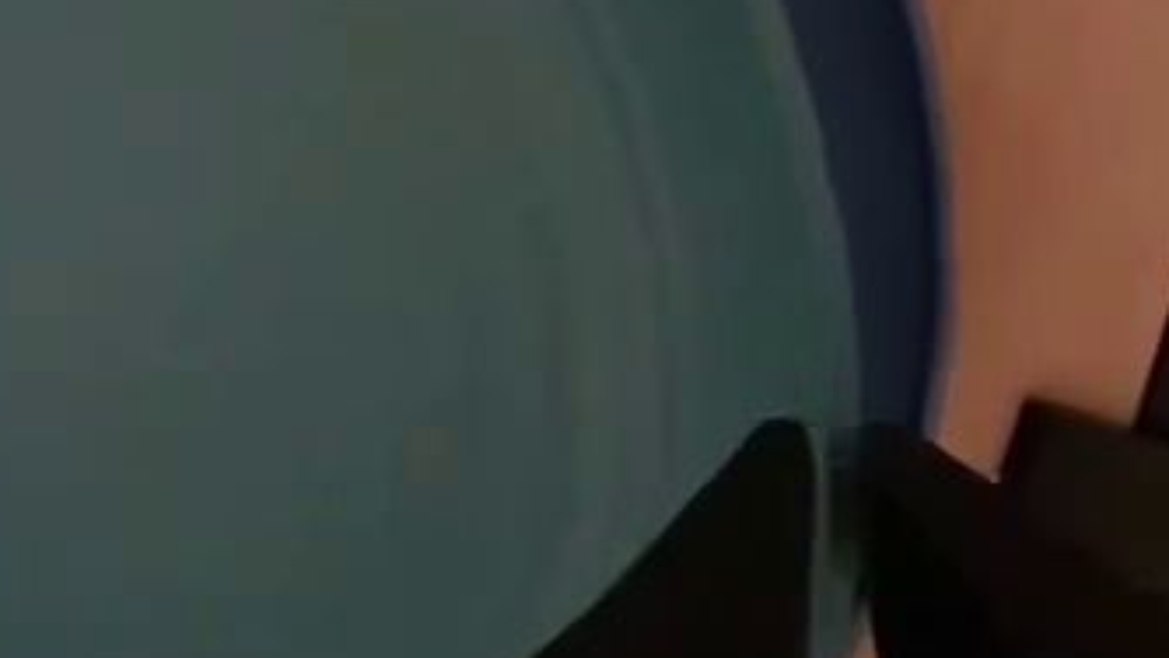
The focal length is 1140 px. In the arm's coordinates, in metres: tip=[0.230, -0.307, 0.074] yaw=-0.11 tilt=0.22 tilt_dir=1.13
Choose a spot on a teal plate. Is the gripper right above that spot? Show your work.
Teal plate: pixel (236, 274)
Spot straight below the gripper: (778, 336)
Gap right in the picture ≈ -0.085 m
Gap up in the picture ≈ 0.012 m
Picture right, in the arm's axes = (cos(yaw), sin(yaw)) = (cos(-0.11), sin(-0.11)) = (0.994, -0.110)
Picture up, in the arm's axes = (-sin(yaw), cos(yaw)) = (0.110, 0.994)
Move = gap right × picture right + gap up × picture up = -0.085 × (0.994, -0.110) + 0.012 × (0.110, 0.994) = (-0.083, 0.021) m
Goal = tip + move = (0.230, -0.307) + (-0.083, 0.021) = (0.147, -0.286) m
Distance to move = √((-0.083)² + 0.021²) = 0.086 m
Lined up (within 0.02 m)? 0.086 ≥ 0.02, so no
